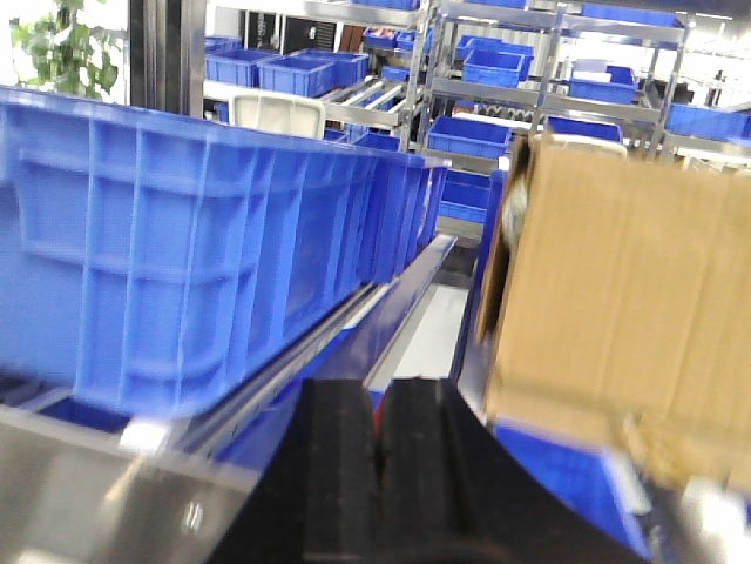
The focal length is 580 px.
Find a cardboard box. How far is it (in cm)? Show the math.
Position in the image: (618, 316)
Edges: (606, 443), (657, 165)
Span in pixels = sqrt((657 - 606)**2 + (443 - 165)**2) = 283 px
Real span ~ 17.4 cm
Depth = focal length * real span / span in pixels = 580 * 17.4 / 283 = 35.7 cm
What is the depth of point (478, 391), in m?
0.45
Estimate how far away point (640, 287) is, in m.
0.35
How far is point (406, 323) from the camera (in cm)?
53.0
